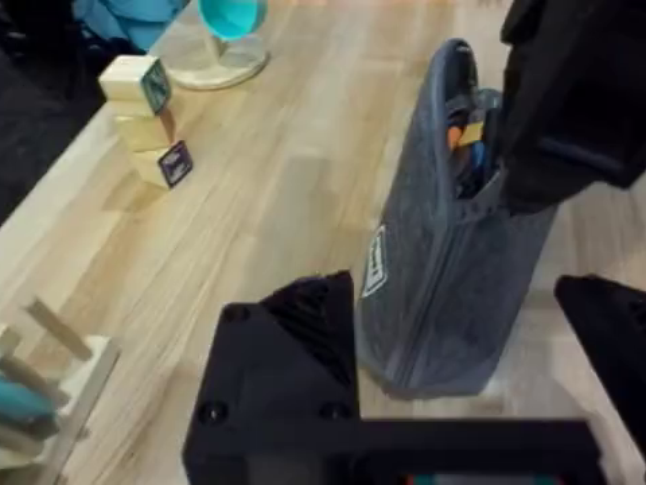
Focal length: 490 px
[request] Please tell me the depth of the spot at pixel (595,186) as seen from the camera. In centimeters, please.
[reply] The camera is 34.4 centimeters from the spot at pixel (595,186).
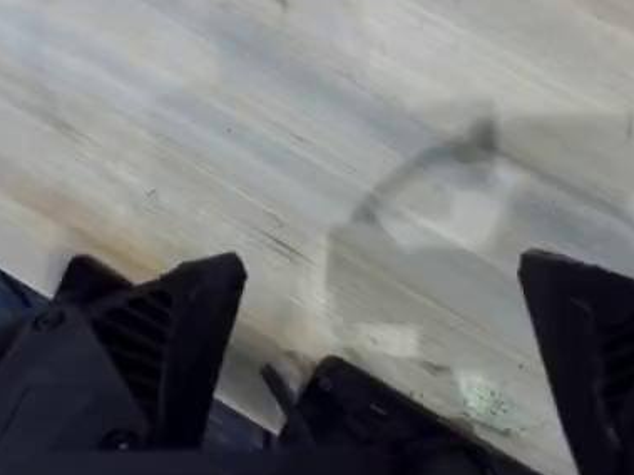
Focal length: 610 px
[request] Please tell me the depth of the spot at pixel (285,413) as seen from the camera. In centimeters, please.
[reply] The camera is 38.4 centimeters from the spot at pixel (285,413).
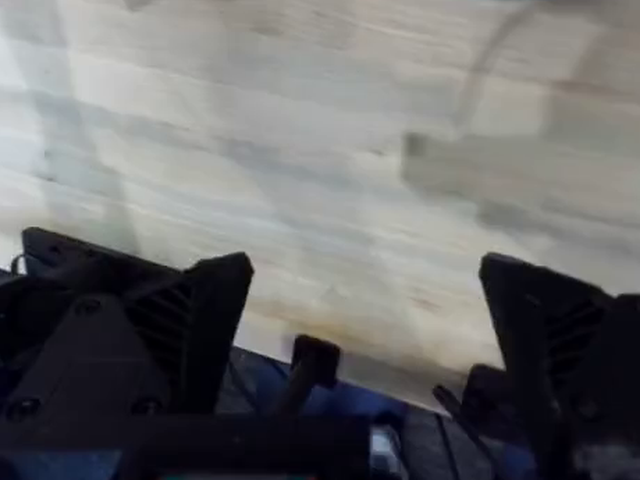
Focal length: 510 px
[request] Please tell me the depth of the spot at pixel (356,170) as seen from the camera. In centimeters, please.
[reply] The camera is 42.4 centimeters from the spot at pixel (356,170).
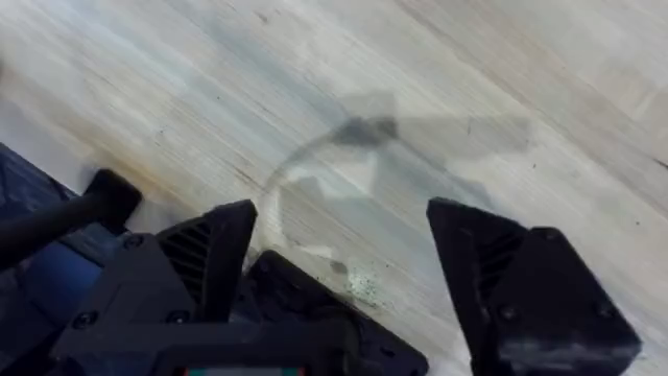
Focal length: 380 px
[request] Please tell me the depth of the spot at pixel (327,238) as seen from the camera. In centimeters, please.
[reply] The camera is 36.4 centimeters from the spot at pixel (327,238).
